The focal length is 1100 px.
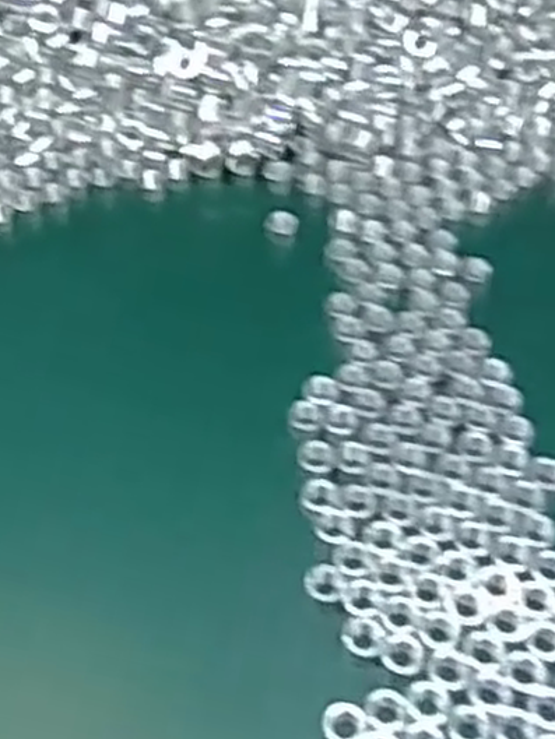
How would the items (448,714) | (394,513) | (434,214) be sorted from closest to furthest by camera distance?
1. (448,714)
2. (394,513)
3. (434,214)

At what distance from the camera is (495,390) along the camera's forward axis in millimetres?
388

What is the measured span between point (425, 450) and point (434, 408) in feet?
0.057

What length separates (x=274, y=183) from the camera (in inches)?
18.23

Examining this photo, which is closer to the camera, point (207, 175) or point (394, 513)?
point (394, 513)

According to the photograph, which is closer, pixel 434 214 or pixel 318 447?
pixel 318 447

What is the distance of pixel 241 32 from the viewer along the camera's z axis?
484 mm

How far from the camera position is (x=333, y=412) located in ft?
1.257

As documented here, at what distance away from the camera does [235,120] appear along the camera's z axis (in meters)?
0.467

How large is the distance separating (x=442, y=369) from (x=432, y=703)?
121 mm

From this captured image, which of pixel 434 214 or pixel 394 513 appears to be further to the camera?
pixel 434 214

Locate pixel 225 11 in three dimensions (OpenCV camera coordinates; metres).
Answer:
(-0.023, -0.160, 0.485)

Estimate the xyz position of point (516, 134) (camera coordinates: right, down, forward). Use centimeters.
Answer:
(10.1, -10.0, 46.7)

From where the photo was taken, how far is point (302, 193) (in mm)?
457

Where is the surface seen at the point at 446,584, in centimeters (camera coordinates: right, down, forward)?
(5.1, 6.5, 34.2)

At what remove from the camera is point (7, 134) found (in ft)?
1.537

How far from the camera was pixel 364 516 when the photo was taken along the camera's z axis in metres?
0.357

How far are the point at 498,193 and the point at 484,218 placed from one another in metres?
0.013

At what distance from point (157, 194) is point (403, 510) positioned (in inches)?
7.17

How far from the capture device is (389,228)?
0.437m

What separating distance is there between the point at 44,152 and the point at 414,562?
240mm

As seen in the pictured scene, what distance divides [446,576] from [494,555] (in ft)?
0.055

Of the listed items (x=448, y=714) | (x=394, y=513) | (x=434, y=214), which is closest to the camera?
(x=448, y=714)
